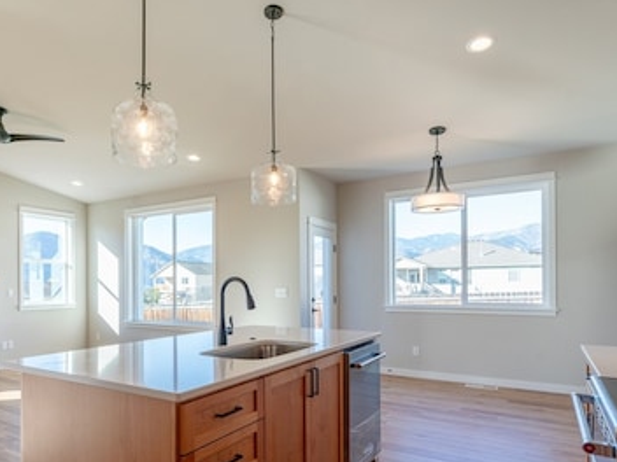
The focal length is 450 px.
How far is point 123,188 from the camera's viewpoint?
6620 millimetres

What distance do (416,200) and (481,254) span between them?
2.05 metres

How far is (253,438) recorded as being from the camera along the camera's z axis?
1729 millimetres

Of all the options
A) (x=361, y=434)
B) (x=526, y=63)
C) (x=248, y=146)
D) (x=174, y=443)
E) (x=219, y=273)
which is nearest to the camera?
(x=174, y=443)

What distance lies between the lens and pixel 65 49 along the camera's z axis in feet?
11.4

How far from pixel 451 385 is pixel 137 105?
4.77 meters

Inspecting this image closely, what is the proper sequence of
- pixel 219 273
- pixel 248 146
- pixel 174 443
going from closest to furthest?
pixel 174 443, pixel 248 146, pixel 219 273

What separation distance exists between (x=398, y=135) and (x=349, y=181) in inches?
66.0

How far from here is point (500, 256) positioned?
5691 mm

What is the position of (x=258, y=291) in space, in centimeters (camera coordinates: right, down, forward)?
(-71, 82, 587)

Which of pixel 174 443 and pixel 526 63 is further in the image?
pixel 526 63

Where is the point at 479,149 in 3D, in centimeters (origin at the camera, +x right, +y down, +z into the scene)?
(179, -85, 542)

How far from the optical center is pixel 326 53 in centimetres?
350

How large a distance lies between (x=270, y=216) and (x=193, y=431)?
14.9ft

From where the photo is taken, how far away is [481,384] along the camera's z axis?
551 centimetres

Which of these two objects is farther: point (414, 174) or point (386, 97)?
point (414, 174)

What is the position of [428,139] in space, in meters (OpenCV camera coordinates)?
(1.16, -0.90, 4.99)

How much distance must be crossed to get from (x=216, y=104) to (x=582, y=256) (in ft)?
13.6

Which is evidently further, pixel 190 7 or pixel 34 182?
pixel 34 182

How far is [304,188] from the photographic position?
5.73 meters

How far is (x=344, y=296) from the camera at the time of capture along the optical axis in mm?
6371

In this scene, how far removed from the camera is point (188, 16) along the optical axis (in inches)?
122

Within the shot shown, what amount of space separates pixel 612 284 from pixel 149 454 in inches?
207
